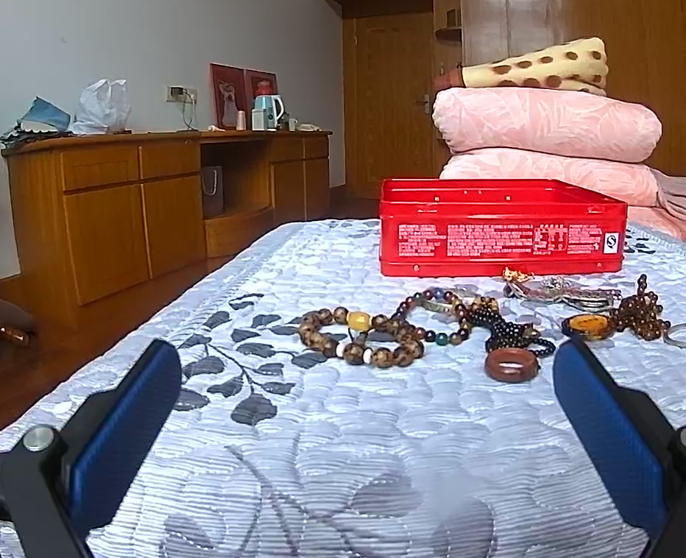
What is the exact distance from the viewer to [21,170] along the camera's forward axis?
1.403 meters

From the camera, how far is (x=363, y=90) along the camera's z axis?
4200 millimetres

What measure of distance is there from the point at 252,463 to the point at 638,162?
4.125ft

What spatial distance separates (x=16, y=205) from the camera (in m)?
1.478

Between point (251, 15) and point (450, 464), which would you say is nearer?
point (450, 464)

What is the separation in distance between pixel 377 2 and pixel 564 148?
3.657 metres

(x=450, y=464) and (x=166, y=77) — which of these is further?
(x=166, y=77)

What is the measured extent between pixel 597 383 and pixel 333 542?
102mm

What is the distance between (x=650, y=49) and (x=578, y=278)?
3.597 metres

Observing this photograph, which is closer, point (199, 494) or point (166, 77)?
point (199, 494)

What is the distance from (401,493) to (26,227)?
1.867m

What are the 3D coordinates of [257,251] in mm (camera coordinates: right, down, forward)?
(-97, -30, 506)

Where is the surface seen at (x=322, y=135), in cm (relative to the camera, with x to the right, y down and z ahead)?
(-14.8, -100.0, 305.7)

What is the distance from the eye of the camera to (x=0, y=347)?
1212 millimetres

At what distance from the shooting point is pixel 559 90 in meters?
1.064

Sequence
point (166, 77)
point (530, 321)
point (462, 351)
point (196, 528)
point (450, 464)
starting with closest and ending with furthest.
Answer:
1. point (196, 528)
2. point (450, 464)
3. point (462, 351)
4. point (530, 321)
5. point (166, 77)

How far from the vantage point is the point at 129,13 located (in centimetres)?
186.2

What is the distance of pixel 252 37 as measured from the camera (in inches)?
112.67

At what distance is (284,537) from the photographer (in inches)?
5.43

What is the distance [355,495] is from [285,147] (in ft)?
8.656

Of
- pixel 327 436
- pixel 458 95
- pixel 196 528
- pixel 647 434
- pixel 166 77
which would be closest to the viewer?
pixel 647 434

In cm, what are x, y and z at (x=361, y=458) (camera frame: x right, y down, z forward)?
(0.6, 7.2, 17.1)

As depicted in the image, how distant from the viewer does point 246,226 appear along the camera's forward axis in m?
2.269
